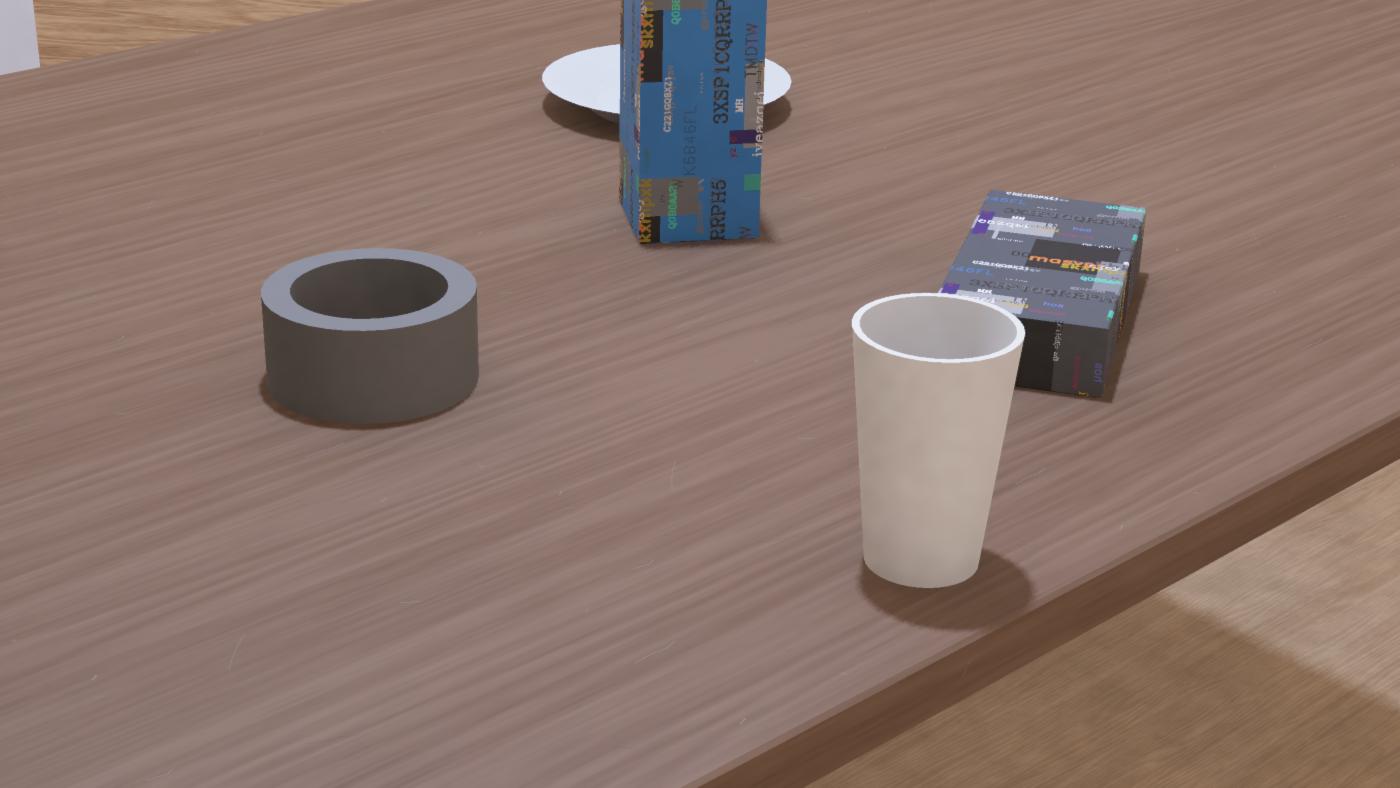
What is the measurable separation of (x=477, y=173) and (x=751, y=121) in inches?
8.11

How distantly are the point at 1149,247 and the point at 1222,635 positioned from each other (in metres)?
1.394

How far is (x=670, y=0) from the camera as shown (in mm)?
1192

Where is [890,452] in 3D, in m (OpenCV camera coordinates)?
(0.077, 0.024, 0.882)

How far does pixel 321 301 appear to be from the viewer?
1092 mm

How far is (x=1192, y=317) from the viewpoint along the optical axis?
1.172 metres

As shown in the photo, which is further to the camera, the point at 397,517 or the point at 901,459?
the point at 397,517

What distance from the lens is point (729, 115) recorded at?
1.227 meters

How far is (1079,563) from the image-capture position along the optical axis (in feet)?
3.051

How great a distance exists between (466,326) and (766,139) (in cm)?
42.3

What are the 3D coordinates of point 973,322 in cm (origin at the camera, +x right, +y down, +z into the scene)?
(11.4, -3.0, 91.1)

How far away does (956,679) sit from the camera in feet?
2.874

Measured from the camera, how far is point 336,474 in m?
0.989

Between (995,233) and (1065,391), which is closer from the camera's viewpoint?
(1065,391)

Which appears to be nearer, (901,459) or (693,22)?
(901,459)

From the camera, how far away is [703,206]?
1247 mm

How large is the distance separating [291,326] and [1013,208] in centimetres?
41.2
